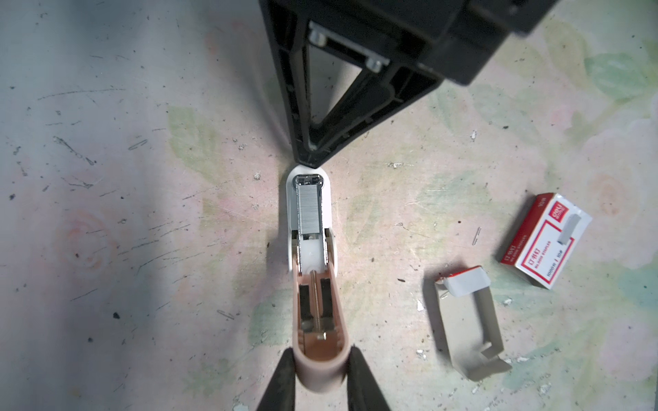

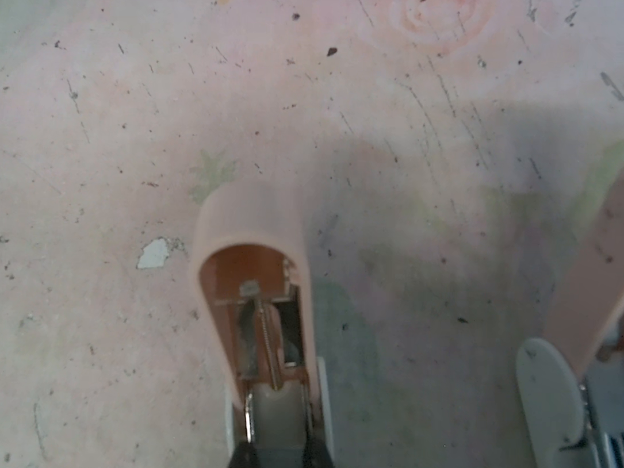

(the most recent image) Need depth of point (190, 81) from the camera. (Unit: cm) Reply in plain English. Maybe 15.3 cm.
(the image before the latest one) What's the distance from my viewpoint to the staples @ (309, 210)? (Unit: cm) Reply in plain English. I'd estimate 13.3 cm.
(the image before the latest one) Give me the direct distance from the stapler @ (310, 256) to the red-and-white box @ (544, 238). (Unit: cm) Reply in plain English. The distance is about 15.1 cm.
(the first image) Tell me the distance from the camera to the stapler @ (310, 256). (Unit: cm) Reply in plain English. 12.9 cm from the camera.
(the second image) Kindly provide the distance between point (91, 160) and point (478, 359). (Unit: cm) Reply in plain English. ~15.2 cm
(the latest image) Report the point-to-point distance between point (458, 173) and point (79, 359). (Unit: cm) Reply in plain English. They're about 14.4 cm apart.
